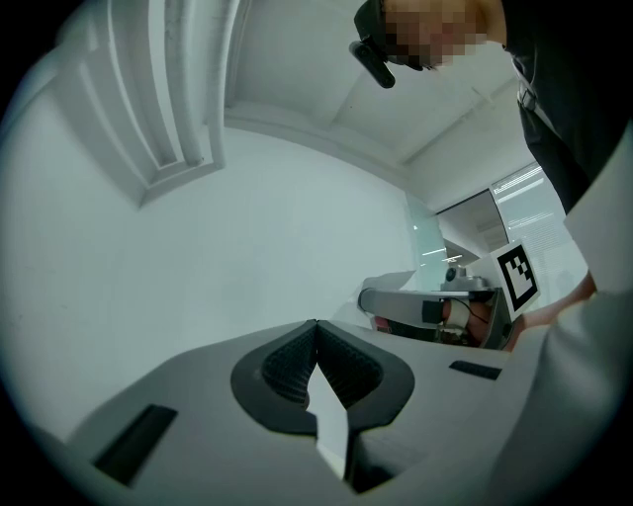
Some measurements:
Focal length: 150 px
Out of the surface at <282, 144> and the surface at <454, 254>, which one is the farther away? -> Out of the surface at <282, 144> and the surface at <454, 254>, the one further from the camera is the surface at <454, 254>.
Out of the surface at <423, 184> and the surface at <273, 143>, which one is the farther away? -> Out of the surface at <423, 184> and the surface at <273, 143>, the one further from the camera is the surface at <423, 184>.
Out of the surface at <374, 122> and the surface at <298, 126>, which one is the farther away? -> Out of the surface at <374, 122> and the surface at <298, 126>, the one further from the camera is the surface at <374, 122>.
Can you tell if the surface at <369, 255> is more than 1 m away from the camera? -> Yes.
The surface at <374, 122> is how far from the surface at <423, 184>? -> The surface at <374, 122> lies at a distance from the surface at <423, 184> of about 1.36 m.
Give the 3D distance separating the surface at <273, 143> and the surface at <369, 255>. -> The distance from the surface at <273, 143> to the surface at <369, 255> is 1.33 m.
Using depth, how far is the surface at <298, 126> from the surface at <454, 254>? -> The direct distance between the surface at <298, 126> and the surface at <454, 254> works out to 3.16 m.
